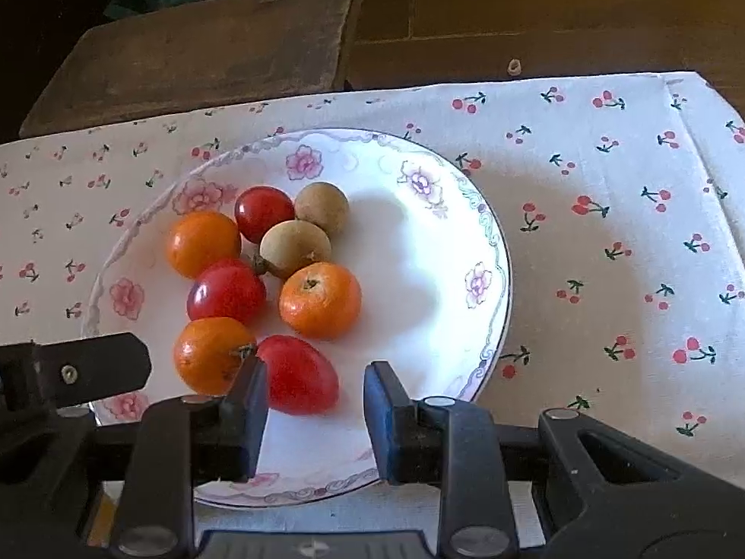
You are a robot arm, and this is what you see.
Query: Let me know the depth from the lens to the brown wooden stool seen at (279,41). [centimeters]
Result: 40.9 centimeters
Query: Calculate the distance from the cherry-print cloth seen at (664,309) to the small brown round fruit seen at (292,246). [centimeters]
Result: 16.6 centimeters
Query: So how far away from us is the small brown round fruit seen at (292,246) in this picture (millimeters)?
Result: 248 millimeters
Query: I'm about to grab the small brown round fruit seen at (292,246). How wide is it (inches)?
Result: 1.2 inches
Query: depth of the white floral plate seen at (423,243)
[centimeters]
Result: 25.3 centimeters
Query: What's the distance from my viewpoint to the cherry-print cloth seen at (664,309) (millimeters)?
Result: 209 millimeters
